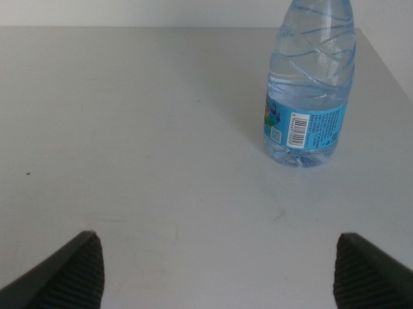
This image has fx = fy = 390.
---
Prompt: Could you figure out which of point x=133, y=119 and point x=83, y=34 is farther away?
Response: That's point x=83, y=34.

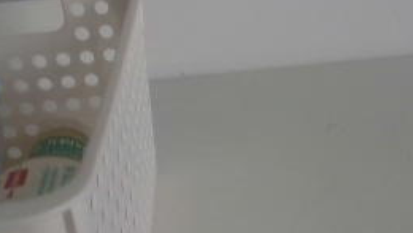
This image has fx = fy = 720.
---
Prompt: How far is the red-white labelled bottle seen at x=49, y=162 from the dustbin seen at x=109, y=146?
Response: Estimated: 163 mm.

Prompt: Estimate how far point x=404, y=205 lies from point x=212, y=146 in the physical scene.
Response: My estimate is 163 mm.

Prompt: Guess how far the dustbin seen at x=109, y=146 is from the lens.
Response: Estimated at 292 mm.

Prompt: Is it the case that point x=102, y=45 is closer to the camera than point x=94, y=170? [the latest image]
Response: no

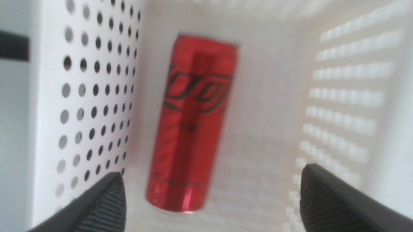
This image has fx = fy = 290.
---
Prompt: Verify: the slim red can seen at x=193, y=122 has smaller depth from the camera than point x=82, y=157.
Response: no

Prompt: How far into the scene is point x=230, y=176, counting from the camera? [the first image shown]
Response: Point x=230, y=176 sits about 341 mm away.

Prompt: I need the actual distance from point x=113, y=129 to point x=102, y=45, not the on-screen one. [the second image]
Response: Straight line: 188 mm.

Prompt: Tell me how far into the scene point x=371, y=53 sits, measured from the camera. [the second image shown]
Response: Around 663 mm.

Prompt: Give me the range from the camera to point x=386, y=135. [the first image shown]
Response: About 388 mm from the camera.

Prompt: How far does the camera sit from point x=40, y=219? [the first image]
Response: Depth: 300 mm.

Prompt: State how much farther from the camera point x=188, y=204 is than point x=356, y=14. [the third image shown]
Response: Roughly 34 mm farther from the camera.

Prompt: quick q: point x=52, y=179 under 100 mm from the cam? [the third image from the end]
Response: no

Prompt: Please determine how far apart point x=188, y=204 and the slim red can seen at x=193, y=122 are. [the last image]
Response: Somewhere around 64 mm.

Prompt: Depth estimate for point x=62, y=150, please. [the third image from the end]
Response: 364 mm from the camera.

